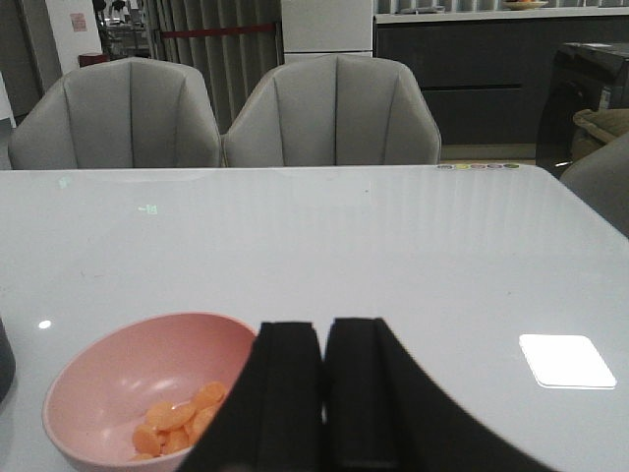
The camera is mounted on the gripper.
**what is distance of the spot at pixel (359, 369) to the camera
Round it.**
It's 10 cm away.

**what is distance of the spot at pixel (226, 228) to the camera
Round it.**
It's 64 cm away.

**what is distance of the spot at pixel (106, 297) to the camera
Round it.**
It's 50 cm away.

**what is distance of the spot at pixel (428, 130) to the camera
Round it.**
It's 100 cm away.

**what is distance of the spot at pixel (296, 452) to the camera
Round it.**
It's 7 cm away.

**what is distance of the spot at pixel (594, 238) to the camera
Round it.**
It's 58 cm away.

